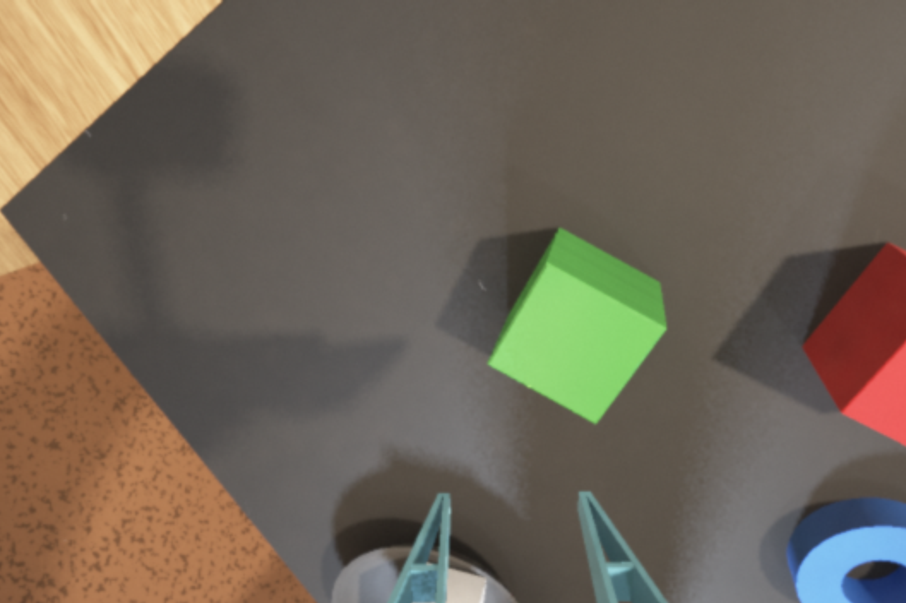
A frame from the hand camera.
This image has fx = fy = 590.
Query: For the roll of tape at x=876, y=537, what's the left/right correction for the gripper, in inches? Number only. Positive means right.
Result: 7
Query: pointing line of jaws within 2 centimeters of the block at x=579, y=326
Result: no
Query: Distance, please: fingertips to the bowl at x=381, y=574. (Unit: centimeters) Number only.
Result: 24
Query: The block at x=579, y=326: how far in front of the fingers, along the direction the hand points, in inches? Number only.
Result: 3
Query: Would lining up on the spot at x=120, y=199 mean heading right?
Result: no
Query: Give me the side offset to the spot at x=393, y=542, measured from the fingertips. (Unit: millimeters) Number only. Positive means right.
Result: -59
